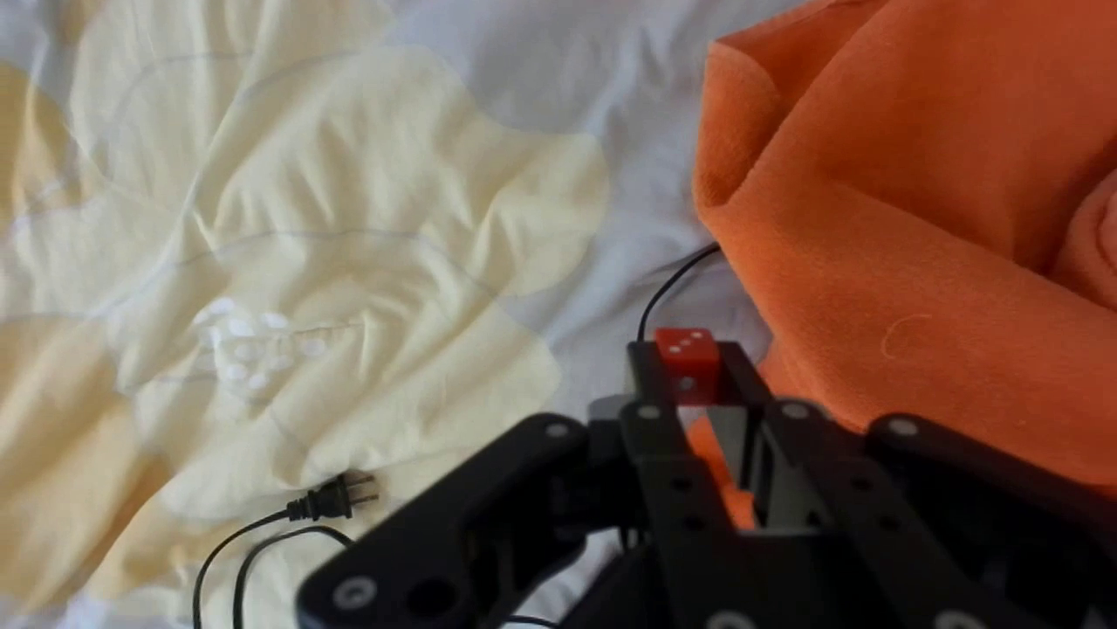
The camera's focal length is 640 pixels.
**Question:** I'd like to know the width of the die. Use mm. No need to be exact.
**Answer:** Just about 14 millimetres.

**Question:** Tell me how far into the scene the die sits, measured from the camera. Use mm. No need to be exact.
**Answer:** The camera is 153 millimetres from the die.

**Question:** Whats the length of the die
Use mm. No need to be exact.
**Answer:** I make the die about 21 millimetres.

